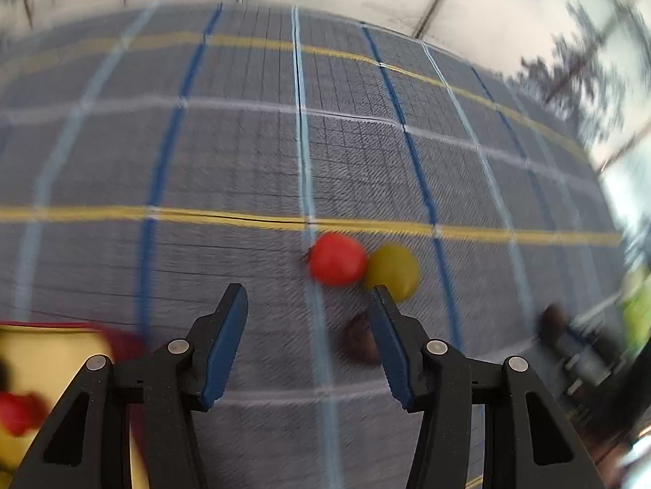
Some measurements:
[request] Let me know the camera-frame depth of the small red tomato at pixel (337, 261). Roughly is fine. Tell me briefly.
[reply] That's 0.16 metres.
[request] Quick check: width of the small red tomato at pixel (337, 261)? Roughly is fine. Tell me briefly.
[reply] 0.03 metres or so.
